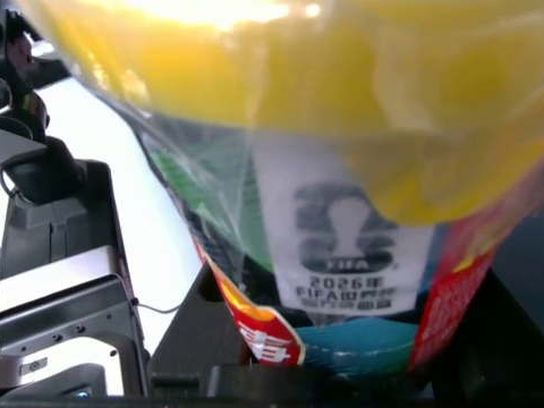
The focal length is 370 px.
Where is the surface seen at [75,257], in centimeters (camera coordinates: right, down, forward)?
(-25.4, 7.0, 50.5)

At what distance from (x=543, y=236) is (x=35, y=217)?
0.62 meters

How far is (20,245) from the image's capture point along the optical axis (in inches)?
20.59

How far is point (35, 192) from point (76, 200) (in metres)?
0.05

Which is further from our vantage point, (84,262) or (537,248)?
(84,262)

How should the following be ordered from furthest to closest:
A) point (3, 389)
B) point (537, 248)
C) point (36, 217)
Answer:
point (36, 217)
point (3, 389)
point (537, 248)

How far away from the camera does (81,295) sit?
1.558ft

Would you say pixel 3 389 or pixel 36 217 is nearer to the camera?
pixel 3 389

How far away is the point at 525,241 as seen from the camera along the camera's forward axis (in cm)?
27.8

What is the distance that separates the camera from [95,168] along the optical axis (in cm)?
61.9

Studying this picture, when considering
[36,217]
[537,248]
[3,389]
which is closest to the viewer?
[537,248]

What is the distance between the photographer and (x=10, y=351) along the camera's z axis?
0.44 metres

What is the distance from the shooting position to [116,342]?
1.418 ft

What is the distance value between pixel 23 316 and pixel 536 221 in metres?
0.55

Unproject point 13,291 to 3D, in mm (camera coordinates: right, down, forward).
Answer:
(-310, 106, 473)

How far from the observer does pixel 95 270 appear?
49.0 centimetres

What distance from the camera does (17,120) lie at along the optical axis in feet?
1.57

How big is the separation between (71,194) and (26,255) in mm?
108

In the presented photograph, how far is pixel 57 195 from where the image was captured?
567 millimetres

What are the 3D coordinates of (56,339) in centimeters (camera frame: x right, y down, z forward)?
(-24.8, 15.7, 44.9)

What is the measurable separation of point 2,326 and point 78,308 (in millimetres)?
78

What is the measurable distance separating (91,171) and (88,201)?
0.211 feet
